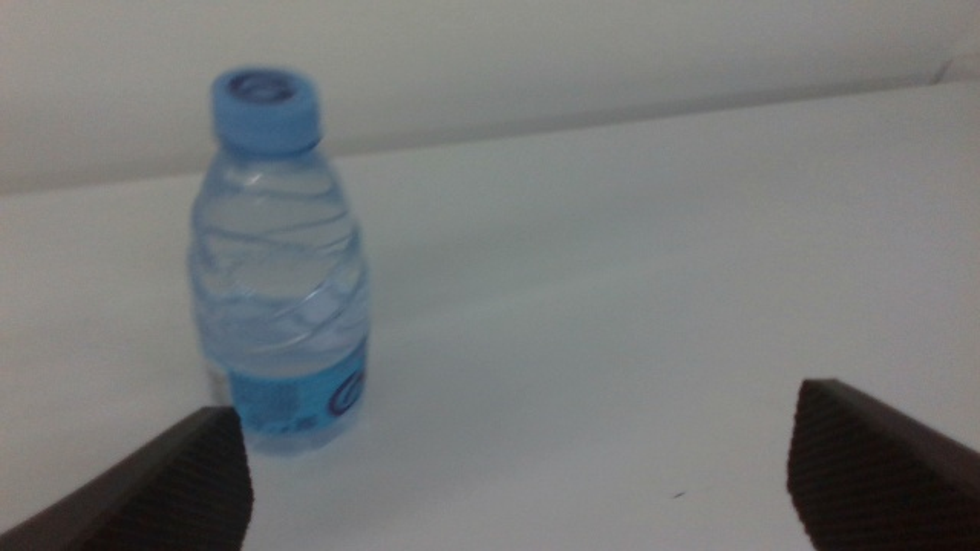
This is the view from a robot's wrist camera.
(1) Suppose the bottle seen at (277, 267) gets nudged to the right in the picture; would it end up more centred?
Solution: yes
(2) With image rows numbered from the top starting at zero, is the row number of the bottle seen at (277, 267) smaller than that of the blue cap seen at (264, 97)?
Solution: no
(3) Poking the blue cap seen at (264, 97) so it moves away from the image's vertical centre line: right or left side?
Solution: right
